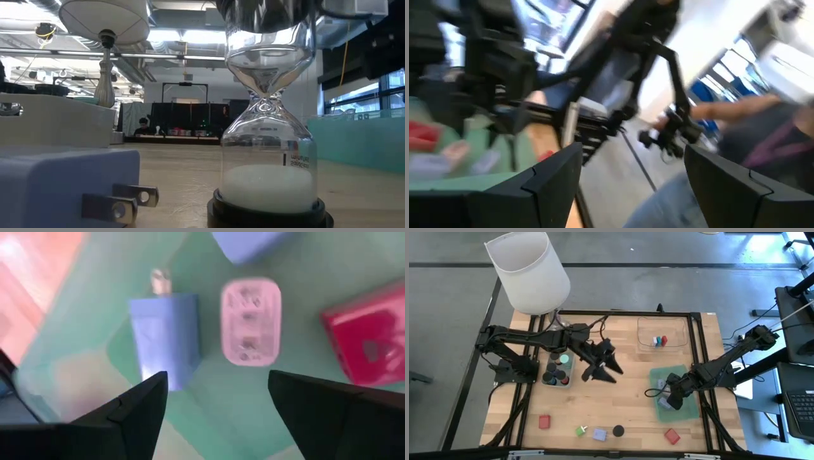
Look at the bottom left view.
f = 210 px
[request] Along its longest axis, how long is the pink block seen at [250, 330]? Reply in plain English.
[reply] Roughly 4.2 centimetres.
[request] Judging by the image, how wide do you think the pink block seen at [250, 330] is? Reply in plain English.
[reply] 2.8 centimetres wide.
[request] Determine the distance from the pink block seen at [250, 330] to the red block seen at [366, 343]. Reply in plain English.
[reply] Close to 6.0 centimetres.
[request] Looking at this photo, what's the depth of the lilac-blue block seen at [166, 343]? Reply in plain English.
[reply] Approximately 11.6 centimetres.
